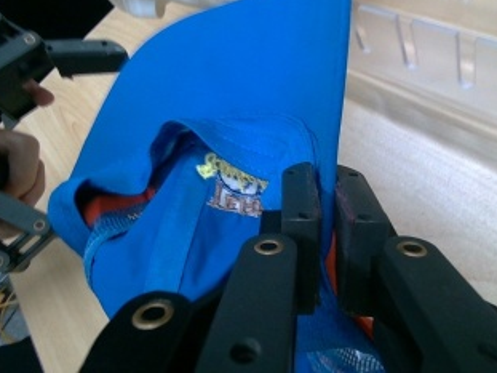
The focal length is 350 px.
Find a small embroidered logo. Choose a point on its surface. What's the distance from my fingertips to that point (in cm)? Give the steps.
Where the fingertips would meet: pixel (319, 200), depth ≈ 11.2 cm
Small embroidered logo: pixel (238, 188), depth ≈ 17.8 cm
Ahead = object depth - fingertip depth = 17.8 - 11.2 = 6.6 cm
Right of the fingertips ≈ -3.6 cm
Down from the fingertips ≈ -0.3 cm
Distance = √(ahead² + right² + down²) = √(6.6² + (-3.6)² + (-0.3)²) = 7.5 cm
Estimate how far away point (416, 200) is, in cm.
22.0
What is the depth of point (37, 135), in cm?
42.0
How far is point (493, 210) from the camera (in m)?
0.202
